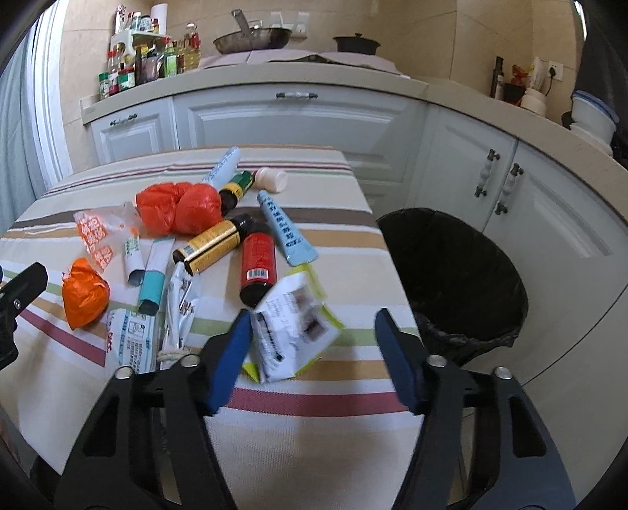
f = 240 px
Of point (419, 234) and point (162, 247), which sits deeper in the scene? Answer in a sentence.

Seen from the camera, of point (419, 234) and point (162, 247) the further one is point (419, 234).

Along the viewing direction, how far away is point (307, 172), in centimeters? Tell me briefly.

Point (307, 172) is at a depth of 31.8 centimetres.

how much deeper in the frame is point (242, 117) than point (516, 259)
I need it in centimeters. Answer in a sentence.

The additional distance from the camera to point (242, 117), beyond point (516, 259), is 26.8 centimetres.

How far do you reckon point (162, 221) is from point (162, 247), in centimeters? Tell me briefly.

The 3D distance between point (162, 221) and point (162, 247) comes to 2.4 centimetres.

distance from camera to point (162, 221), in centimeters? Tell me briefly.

Judging by eye, point (162, 221) is 18.1 centimetres from the camera.

